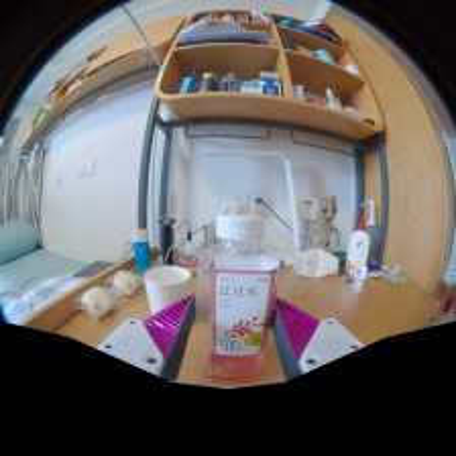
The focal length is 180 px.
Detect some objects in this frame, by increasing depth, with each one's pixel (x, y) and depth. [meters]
white plastic container: [237, 279]; 0.124 m
white cup: [167, 286]; 0.230 m
white plastic container: [351, 110]; 0.376 m
blue bottle: [139, 237]; 0.415 m
white plastic container: [359, 245]; 0.453 m
black bottle: [165, 224]; 0.501 m

